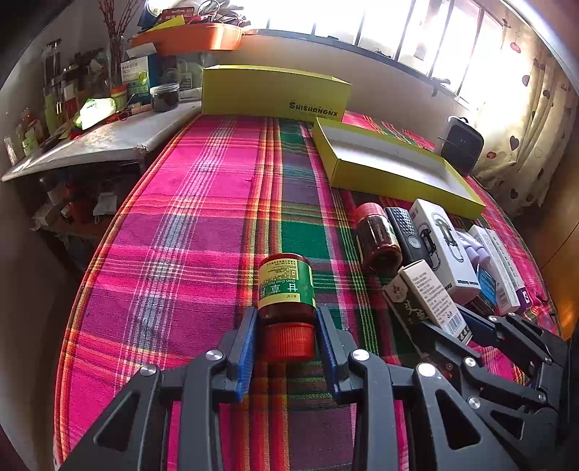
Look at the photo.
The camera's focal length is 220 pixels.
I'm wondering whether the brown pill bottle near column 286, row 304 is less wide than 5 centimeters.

yes

